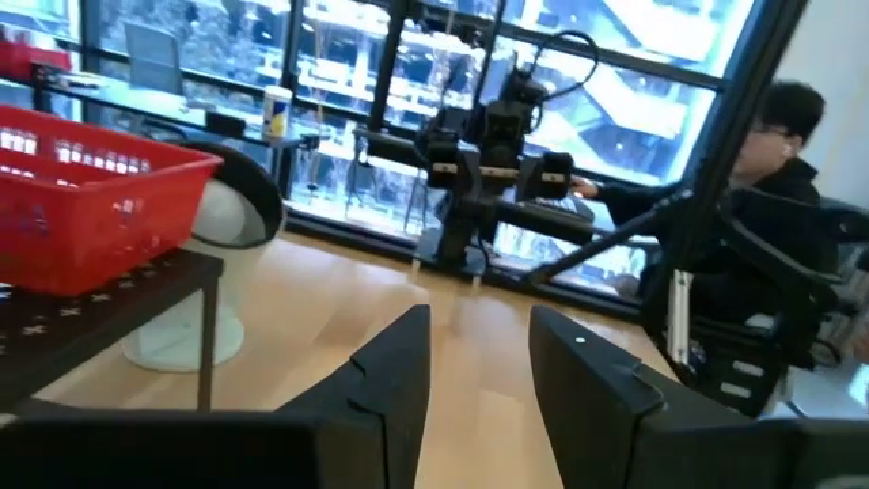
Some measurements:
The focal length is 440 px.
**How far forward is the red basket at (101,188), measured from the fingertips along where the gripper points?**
82 millimeters

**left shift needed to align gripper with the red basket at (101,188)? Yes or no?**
yes

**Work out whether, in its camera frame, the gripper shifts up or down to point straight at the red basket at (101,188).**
up

